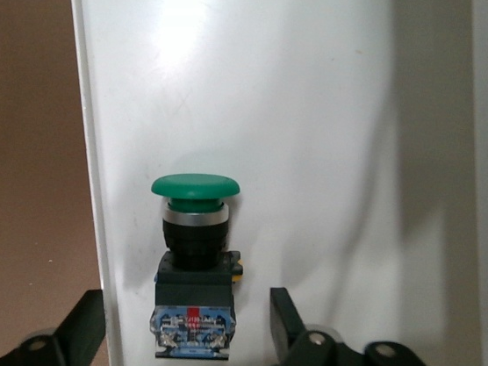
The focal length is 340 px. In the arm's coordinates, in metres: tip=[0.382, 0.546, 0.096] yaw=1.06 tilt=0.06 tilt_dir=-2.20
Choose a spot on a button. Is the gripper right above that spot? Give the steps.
Button: pixel (194, 254)
Where the gripper would land: (186, 298)
Gap right in the image ≈ 0.005 m
Gap up in the image ≈ 0.027 m
Image right, in the arm's axes = (cos(yaw), sin(yaw)) = (cos(1.06), sin(1.06)) = (0.489, 0.872)
Image up, in the arm's axes = (-sin(yaw), cos(yaw)) = (-0.872, 0.489)
Move = gap right × image right + gap up × image up = 0.005 × (0.489, 0.872) + 0.027 × (-0.872, 0.489) = (-0.021, 0.018) m
Goal = tip + move = (0.382, 0.546) + (-0.021, 0.018) = (0.361, 0.564) m
Distance to move = √((-0.021)² + 0.018²) = 0.028 m
Lined up (within 0.02 m)? 0.028 ≥ 0.02, so no
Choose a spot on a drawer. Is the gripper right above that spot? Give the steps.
Drawer: pixel (295, 95)
Where the gripper would land: (186, 298)
Gap right in the image ≈ 0.053 m
Gap up in the image ≈ 0.097 m
Image right, in the arm's axes = (cos(yaw), sin(yaw)) = (cos(1.06), sin(1.06)) = (0.489, 0.872)
Image up, in the arm's axes = (-sin(yaw), cos(yaw)) = (-0.872, 0.489)
Move = gap right × image right + gap up × image up = 0.053 × (0.489, 0.872) + 0.097 × (-0.872, 0.489) = (-0.059, 0.094) m
Goal = tip + move = (0.382, 0.546) + (-0.059, 0.094) = (0.323, 0.640) m
Distance to move = √((-0.059)² + 0.094²) = 0.111 m
Lined up (within 0.02 m)? 0.111 ≥ 0.02, so no
